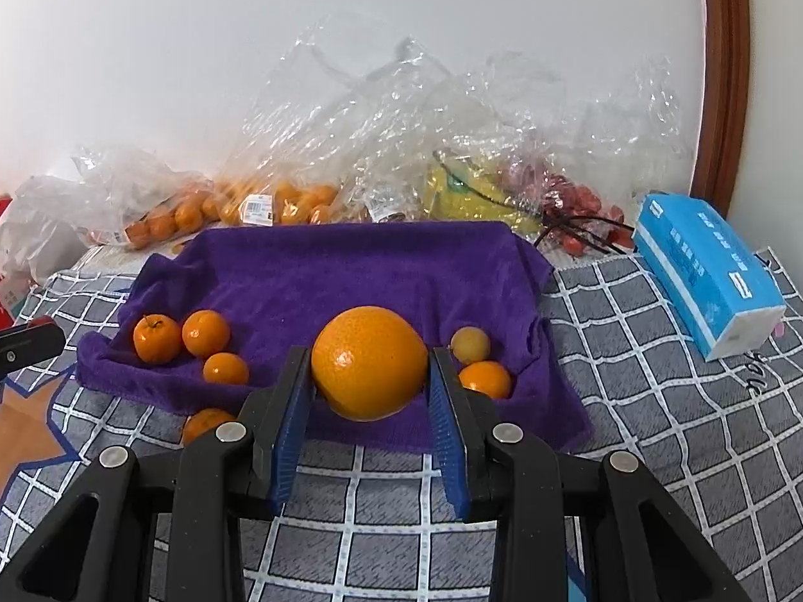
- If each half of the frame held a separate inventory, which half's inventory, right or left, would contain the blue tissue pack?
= right
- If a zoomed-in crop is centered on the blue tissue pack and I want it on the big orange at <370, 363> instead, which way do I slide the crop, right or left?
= left
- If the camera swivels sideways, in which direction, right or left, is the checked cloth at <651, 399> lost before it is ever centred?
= left
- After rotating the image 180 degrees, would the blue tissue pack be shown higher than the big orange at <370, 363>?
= no
